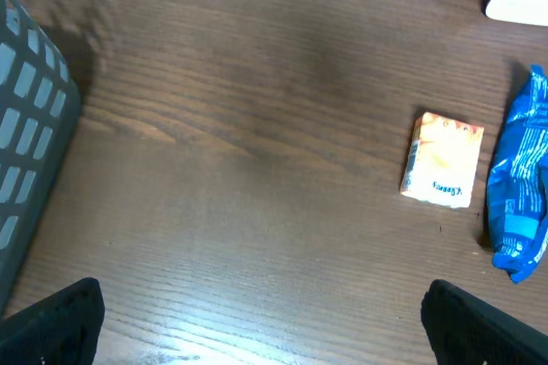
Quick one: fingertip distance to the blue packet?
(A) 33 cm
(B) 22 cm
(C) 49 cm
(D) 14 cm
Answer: A
